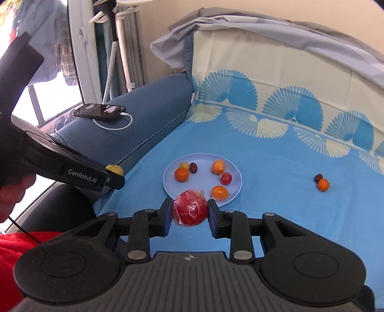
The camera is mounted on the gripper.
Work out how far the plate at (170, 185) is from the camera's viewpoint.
About 45.9 cm
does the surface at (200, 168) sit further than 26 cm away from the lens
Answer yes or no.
Yes
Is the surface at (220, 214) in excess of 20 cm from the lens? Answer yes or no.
No
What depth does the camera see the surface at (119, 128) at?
About 45.4 cm
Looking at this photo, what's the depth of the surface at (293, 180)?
About 45.4 cm
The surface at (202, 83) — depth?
About 76.0 cm
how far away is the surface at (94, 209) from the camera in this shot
About 39.3 cm
